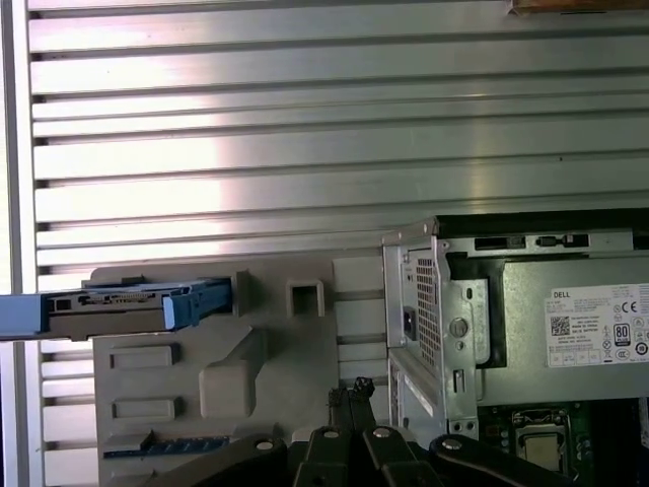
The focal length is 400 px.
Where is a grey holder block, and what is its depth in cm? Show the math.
Location: (226, 383)
Edges: (200, 374), (258, 374)
Apparent size = 258 - 200 = 58 px
Real size: about 3.3 cm
Distance from the camera = focal length * real size / apparent size = 400 * 3.3 / 58 = 22.8 cm
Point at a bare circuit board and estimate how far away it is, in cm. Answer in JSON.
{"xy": [549, 435], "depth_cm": 34.7}
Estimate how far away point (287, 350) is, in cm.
36.1
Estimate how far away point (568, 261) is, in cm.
21.4
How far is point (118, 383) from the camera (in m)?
0.353
